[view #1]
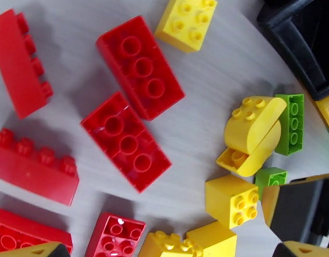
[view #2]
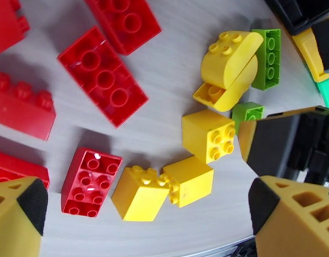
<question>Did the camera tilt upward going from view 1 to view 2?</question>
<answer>No</answer>
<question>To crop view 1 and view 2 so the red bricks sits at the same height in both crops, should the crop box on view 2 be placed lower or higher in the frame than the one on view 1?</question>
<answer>Higher</answer>
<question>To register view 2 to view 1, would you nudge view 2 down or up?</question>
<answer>Down</answer>
